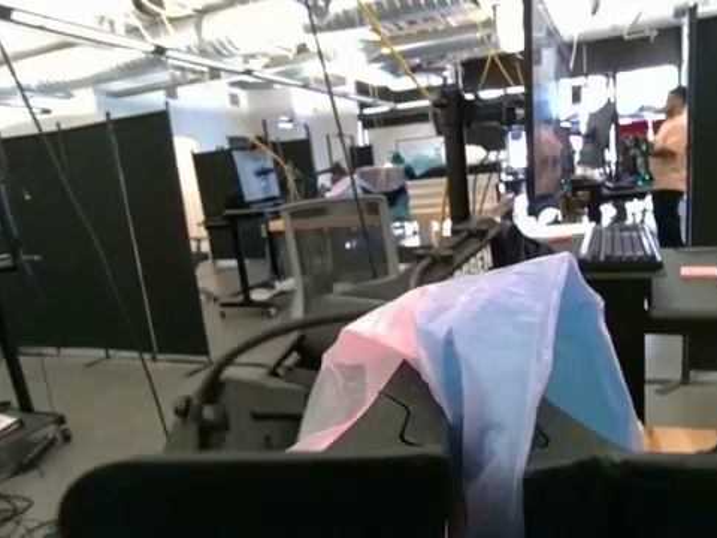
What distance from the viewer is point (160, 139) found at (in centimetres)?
312.6

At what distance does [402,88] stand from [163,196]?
8.858 feet

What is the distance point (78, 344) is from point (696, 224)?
3893mm

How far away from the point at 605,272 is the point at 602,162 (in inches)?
106.83

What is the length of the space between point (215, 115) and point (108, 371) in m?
2.62

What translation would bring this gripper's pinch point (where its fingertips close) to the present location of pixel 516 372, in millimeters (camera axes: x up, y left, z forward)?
(4, -3, -34)

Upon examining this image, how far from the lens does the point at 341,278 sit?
2075 millimetres

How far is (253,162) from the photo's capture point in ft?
12.51

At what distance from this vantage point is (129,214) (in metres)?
3.27

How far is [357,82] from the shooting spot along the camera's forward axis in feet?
16.10

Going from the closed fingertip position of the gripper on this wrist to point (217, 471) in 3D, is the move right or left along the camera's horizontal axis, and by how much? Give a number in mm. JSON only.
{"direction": "left", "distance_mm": 31}

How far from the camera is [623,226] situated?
1.20 metres

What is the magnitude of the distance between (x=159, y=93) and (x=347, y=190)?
3242mm

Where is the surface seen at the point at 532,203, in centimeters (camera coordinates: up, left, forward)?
(12.4, -33.3, 89.8)

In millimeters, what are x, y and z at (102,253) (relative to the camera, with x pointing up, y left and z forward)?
(102, 1662, 3335)

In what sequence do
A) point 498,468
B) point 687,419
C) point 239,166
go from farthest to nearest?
point 239,166
point 687,419
point 498,468

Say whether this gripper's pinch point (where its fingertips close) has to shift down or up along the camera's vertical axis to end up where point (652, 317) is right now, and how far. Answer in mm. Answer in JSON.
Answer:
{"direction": "down", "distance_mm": 74}

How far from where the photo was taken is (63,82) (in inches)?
183.13

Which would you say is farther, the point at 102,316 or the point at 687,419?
the point at 102,316

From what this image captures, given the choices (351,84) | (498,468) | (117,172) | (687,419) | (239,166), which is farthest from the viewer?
(351,84)

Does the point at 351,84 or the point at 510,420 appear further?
the point at 351,84

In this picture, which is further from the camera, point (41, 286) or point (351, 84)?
point (351, 84)

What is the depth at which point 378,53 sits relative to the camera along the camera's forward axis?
479.9 cm

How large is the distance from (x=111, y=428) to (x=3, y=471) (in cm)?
45.0

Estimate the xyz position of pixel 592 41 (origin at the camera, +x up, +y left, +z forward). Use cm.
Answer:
(212.5, -217.4, 429.4)

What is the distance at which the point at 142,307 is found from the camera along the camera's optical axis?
339.4cm

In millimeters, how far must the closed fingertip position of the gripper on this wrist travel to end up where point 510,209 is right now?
2287
